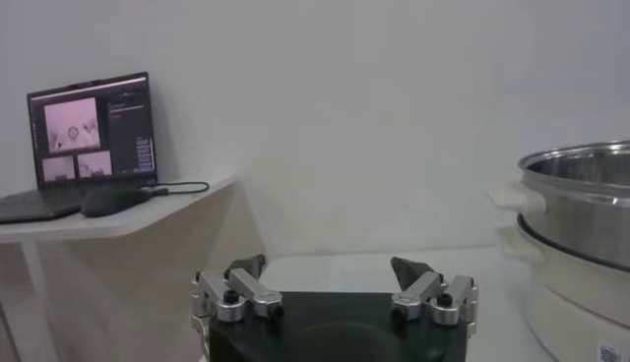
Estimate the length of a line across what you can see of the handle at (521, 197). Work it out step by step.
Real size ≈ 6.5 cm
Opposite edges: (491, 190), (545, 204)
Size in pixels = √((545 - 491)² + (204 - 190)²) = 56 px
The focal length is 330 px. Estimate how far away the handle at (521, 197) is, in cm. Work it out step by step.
Distance from the camera = focal length × real size / size in pixels = 330 × 6.5 / 56 = 38.3 cm
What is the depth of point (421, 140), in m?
0.667
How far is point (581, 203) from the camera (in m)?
0.298
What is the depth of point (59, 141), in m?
0.760
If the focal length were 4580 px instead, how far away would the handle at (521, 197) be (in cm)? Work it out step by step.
Distance from the camera = focal length × real size / size in pixels = 4580 × 6.5 / 56 = 531.6 cm
